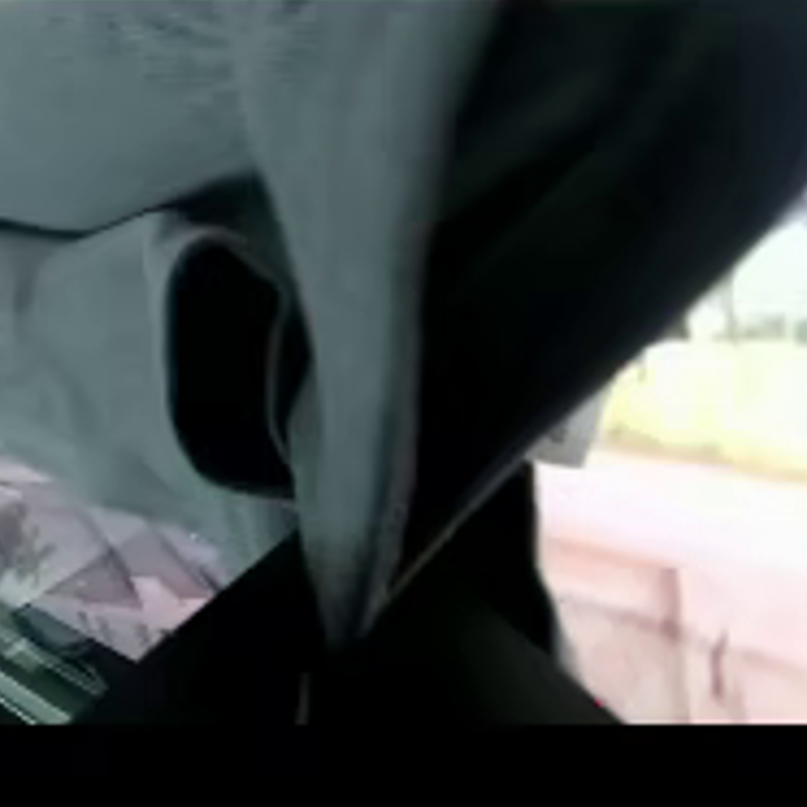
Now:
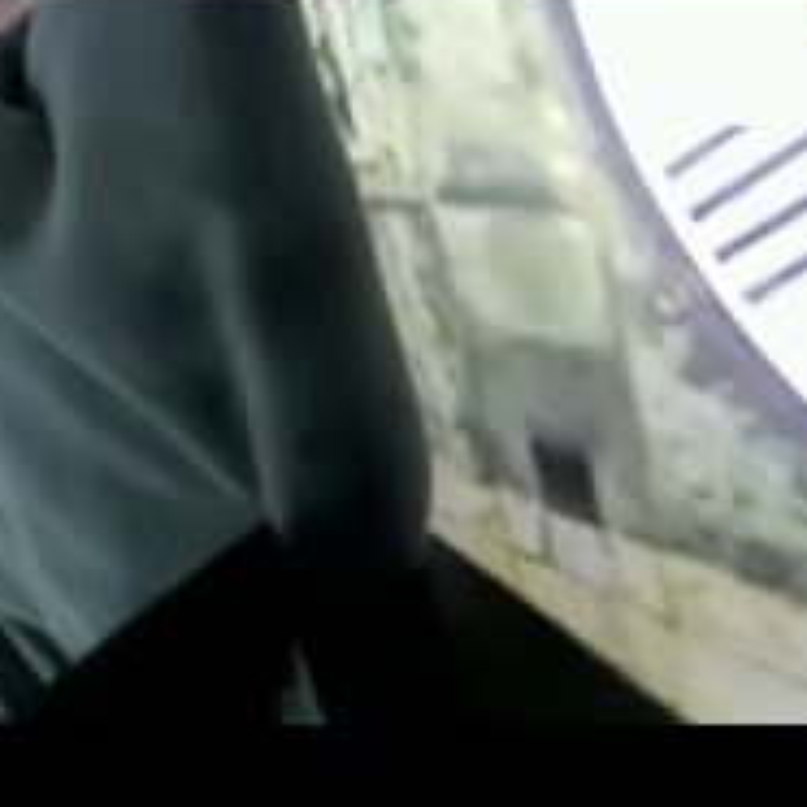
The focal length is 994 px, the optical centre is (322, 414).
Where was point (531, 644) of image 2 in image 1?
on the gripper
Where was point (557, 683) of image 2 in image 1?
on the gripper
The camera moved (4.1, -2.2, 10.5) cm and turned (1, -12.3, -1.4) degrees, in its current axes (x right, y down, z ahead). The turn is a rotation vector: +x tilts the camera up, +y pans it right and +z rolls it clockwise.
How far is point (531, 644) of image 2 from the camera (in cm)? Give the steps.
Same point in image 1: it moves with the camera, so can't triangulate
Depth by eye ~ 11.7 cm
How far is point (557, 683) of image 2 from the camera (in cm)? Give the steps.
Same point in image 1: it moves with the camera, so can't triangulate
Depth by eye ~ 10.7 cm
